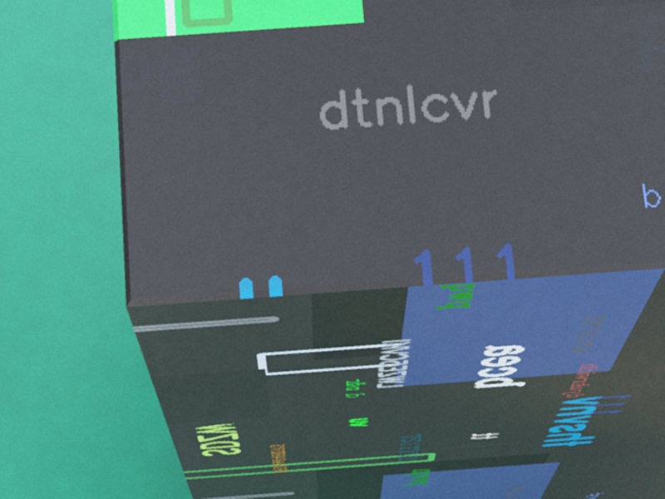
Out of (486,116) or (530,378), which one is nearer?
(486,116)

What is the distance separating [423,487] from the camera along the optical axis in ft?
1.383

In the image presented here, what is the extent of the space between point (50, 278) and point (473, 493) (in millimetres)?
199

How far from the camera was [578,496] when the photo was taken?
445 mm

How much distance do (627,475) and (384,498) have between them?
0.053 m

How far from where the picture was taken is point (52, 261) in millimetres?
589

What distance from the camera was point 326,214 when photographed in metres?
0.281

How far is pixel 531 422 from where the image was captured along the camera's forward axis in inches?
14.50

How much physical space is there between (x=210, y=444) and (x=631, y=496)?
0.413 ft

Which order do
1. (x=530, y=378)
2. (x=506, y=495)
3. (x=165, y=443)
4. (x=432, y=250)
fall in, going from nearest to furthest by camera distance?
(x=432, y=250) < (x=530, y=378) < (x=506, y=495) < (x=165, y=443)

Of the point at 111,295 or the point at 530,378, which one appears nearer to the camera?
the point at 530,378

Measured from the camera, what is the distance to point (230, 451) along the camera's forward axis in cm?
37.2

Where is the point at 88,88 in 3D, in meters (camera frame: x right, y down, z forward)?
(-0.076, -0.050, 0.607)

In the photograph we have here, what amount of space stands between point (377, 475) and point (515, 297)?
0.409ft

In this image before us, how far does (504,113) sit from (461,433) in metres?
0.103

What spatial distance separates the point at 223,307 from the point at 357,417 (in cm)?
7.8

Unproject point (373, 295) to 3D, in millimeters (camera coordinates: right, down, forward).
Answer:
(6, 7, 282)

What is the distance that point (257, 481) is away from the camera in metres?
0.401

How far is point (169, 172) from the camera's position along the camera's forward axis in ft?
0.929

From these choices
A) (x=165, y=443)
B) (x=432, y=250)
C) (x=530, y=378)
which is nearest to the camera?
(x=432, y=250)

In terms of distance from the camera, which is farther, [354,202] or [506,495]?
[506,495]

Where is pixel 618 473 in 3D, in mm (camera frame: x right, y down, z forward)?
(62, 48, 423)

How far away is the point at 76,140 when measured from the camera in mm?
602
